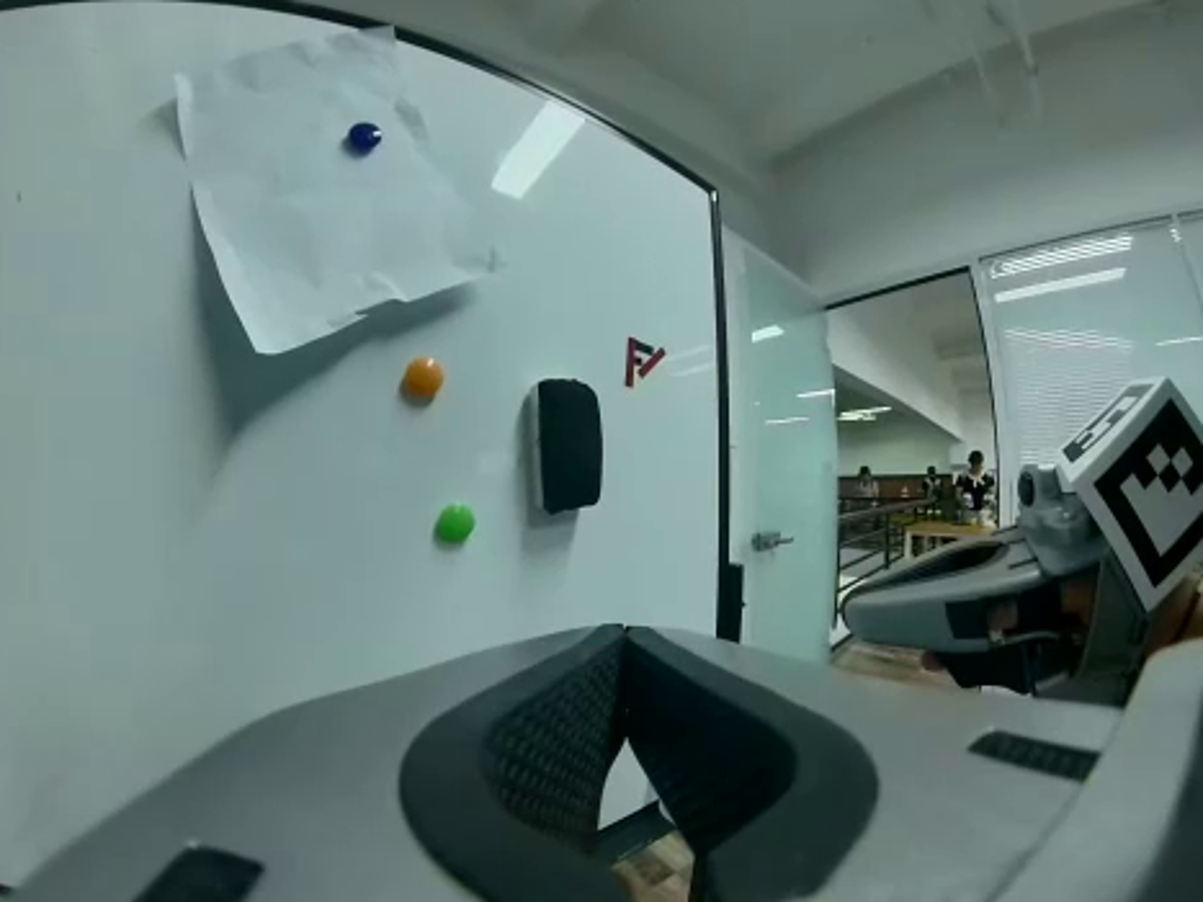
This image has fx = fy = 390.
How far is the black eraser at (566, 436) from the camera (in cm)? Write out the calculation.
Real size: about 11.5 cm
Edge pixels: (566, 380), (566, 511)
Size in pixels = 511 - 380 = 131 px
Distance = focal length * real size / size in pixels = 390 * 11.5 / 131 = 34.2 cm
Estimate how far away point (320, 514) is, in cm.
23.8
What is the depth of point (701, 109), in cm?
202.1
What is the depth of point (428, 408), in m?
0.293
